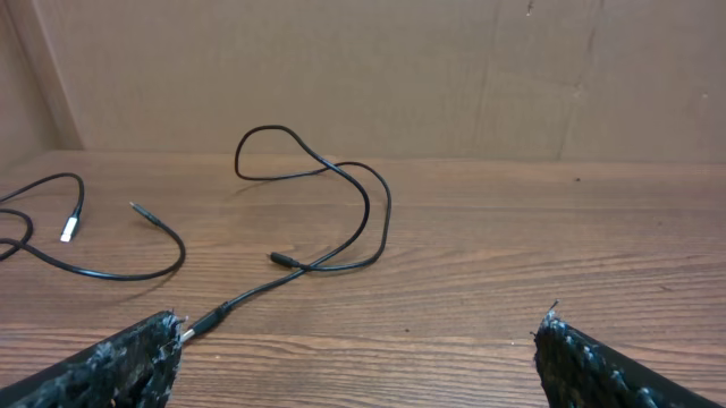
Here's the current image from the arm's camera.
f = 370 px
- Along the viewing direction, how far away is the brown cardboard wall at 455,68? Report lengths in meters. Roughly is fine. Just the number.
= 0.55
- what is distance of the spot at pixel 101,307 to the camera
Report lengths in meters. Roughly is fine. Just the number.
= 0.32
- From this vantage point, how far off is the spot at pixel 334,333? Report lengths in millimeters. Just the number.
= 302
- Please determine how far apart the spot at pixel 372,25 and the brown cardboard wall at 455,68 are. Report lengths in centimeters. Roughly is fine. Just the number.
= 14
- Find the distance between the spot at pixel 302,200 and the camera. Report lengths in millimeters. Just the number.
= 492
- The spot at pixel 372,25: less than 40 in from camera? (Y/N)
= Y.
